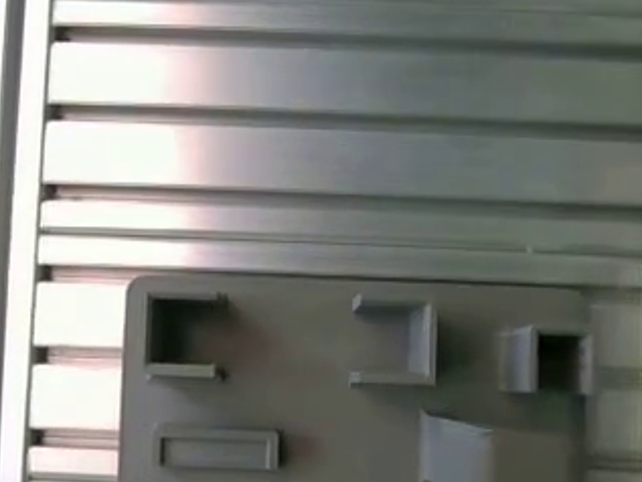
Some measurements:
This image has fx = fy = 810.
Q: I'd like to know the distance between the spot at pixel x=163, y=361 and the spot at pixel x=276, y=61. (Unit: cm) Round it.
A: About 16 cm apart.
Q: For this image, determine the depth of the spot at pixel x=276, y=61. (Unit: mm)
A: Roughly 407 mm from the viewpoint.
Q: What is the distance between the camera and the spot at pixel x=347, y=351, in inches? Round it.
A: Close to 15 in.
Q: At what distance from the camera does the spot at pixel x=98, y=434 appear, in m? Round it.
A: Roughly 0.37 m from the viewpoint.
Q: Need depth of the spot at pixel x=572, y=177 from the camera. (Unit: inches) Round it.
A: I'd estimate 16 in.
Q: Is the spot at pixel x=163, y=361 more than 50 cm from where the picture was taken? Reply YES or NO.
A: NO
